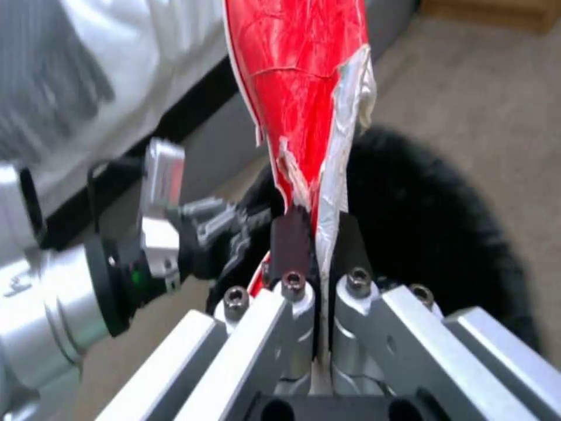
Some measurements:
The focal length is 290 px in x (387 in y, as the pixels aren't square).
Operator: Which is further off, point x=120, y=45 or point x=141, y=121?
Robot: Point x=141, y=121.
Operator: Let me know the depth of point x=46, y=158. Measure in m.
Robot: 0.512 m.
Operator: Using depth, how far is point x=62, y=151 from point x=120, y=45 (m)?
Robot: 0.183 m.
Operator: How far do you reckon point x=46, y=158 is from point x=20, y=119 (m)?
Robot: 0.059 m.
